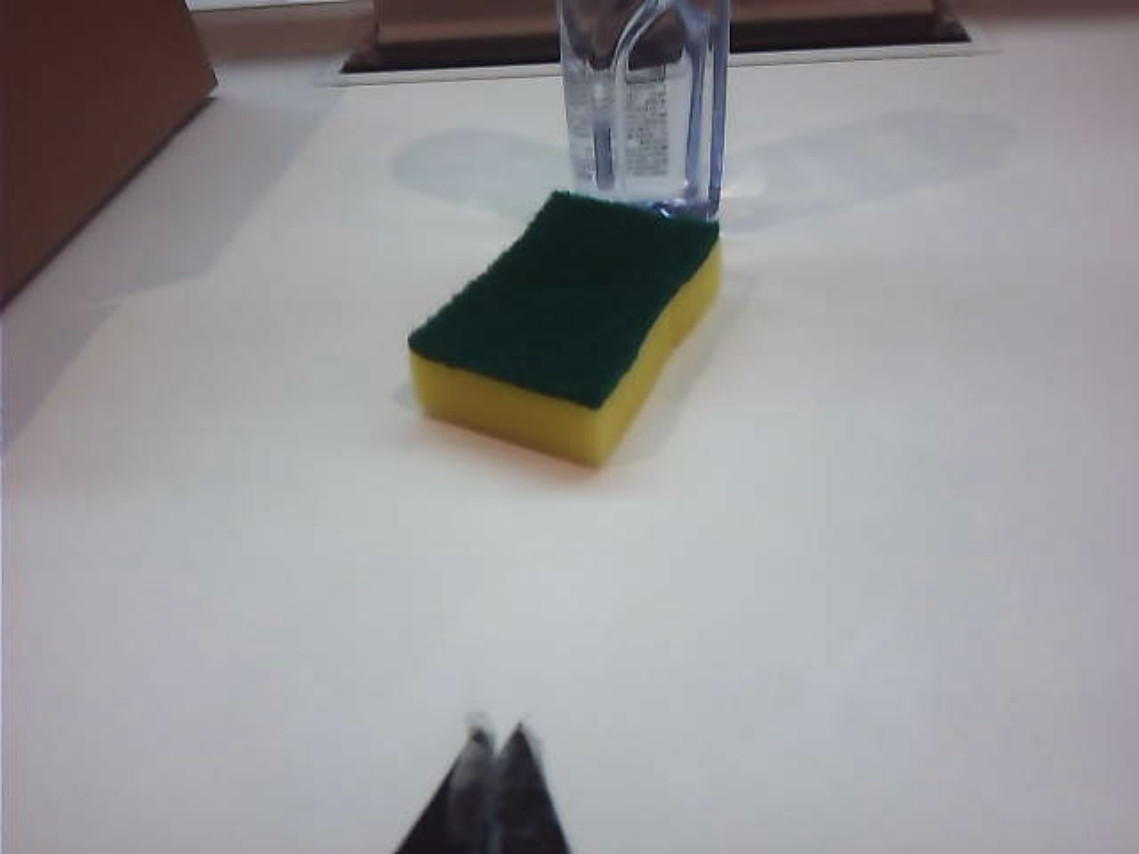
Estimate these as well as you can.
(1) How far does the sponge near x=543, y=356 lie from the point of view of this shot?
Options: 6.0 cm | 50.6 cm | 24.8 cm | 12.2 cm
Solution: 24.8 cm
(2) open gripper how much for the sponge near x=543, y=356?
Options: 18.8 cm | 4.3 cm | 7.0 cm | 11.5 cm
Solution: 7.0 cm
